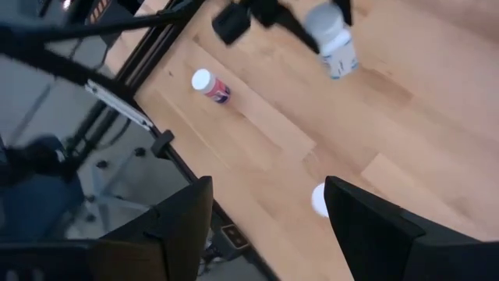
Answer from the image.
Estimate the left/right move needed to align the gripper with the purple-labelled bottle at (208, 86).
Left 78 mm

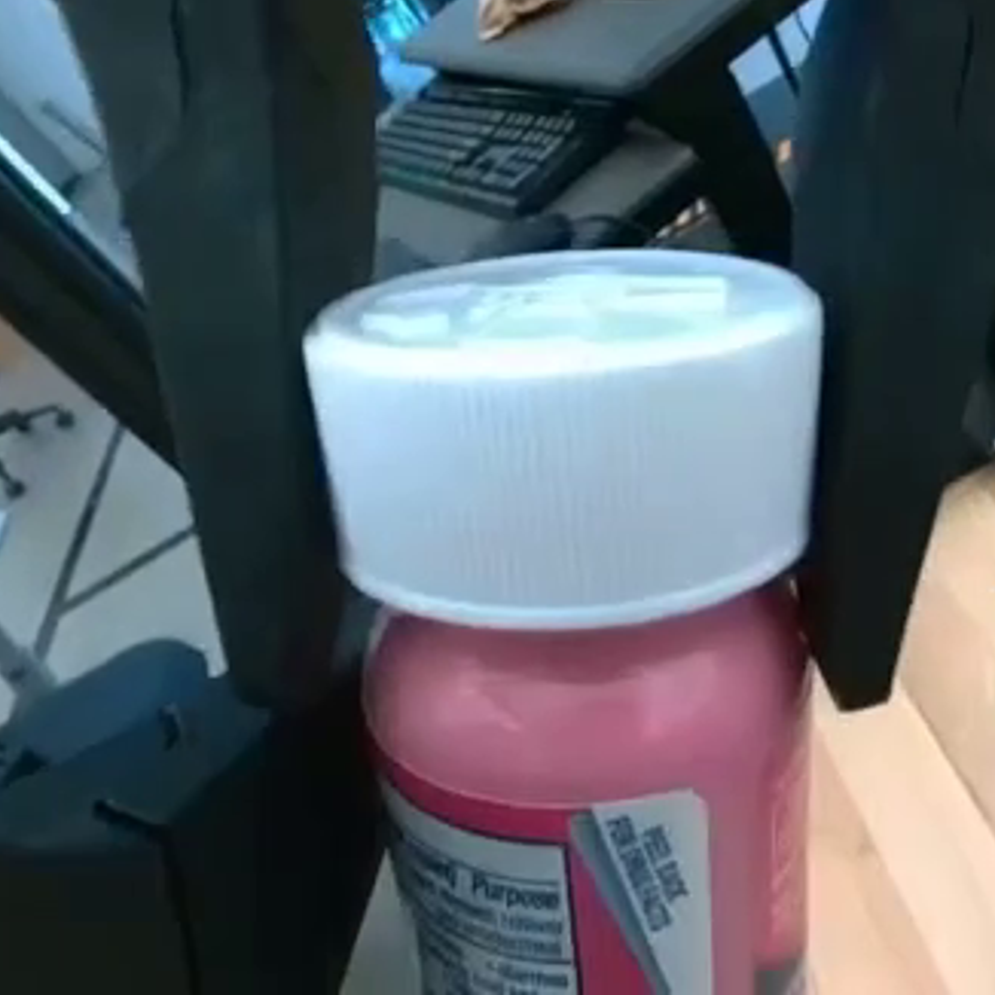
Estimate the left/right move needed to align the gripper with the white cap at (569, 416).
Left 15 mm

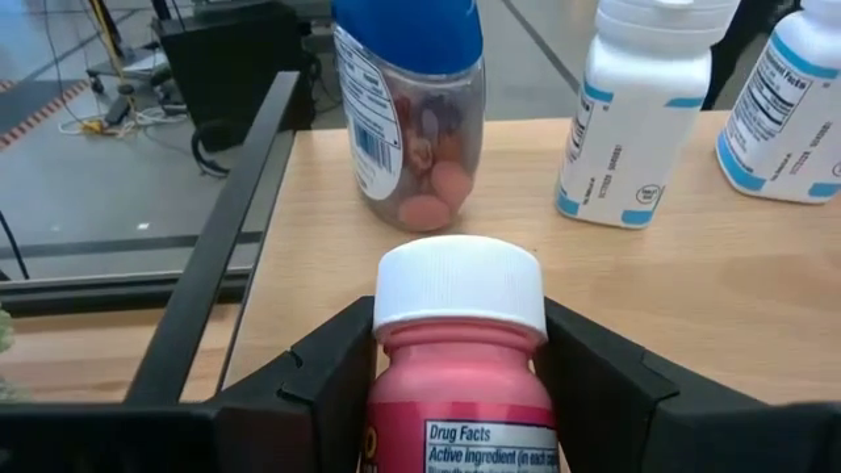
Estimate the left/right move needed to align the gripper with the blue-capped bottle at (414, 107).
Left 11 mm

